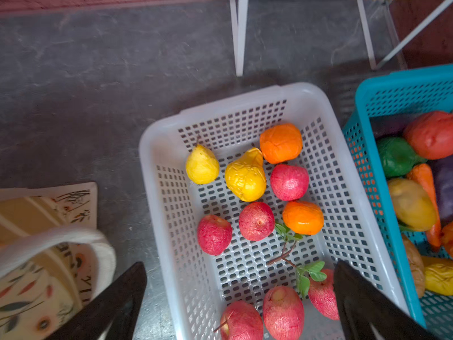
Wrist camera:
- If you numbered the eggplant at [447, 168] and the red apple at [256, 218] from left to right, which would get number 1: the red apple at [256, 218] or the eggplant at [447, 168]?
= the red apple
- To crop this photo so the yellow fruit at [245, 175] is cut out but the eggplant at [447, 168] stays in, which side should be trimmed: left or right?
= left
